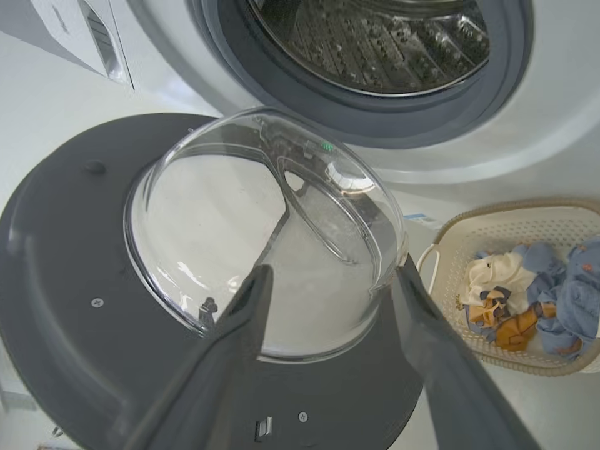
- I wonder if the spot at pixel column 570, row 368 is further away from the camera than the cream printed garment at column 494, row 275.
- nope
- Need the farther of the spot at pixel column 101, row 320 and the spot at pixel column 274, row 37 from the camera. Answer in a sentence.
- I'd go with the spot at pixel column 274, row 37.
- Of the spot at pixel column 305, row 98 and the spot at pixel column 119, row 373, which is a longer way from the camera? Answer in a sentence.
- The spot at pixel column 305, row 98 is more distant.
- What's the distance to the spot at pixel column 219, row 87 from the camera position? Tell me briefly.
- Depth: 420 mm.
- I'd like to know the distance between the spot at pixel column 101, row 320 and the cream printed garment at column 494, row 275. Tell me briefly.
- 548 mm
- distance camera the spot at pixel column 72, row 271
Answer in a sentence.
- The depth is 209 mm.
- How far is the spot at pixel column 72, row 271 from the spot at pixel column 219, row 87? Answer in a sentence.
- I get 303 mm.
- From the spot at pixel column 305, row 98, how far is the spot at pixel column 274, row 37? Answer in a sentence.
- I get 86 mm.
